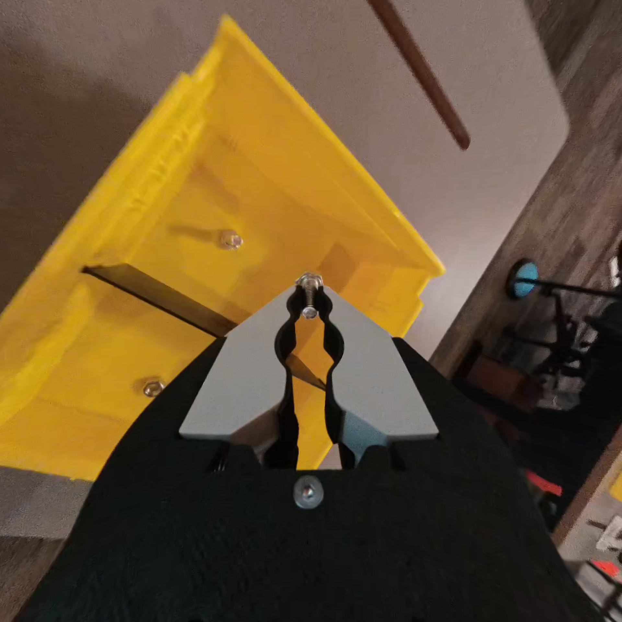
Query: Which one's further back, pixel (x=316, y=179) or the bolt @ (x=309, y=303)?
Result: Pixel (x=316, y=179)
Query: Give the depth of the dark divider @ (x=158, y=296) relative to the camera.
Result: 17.7 cm
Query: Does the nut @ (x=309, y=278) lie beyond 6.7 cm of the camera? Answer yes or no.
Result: Yes
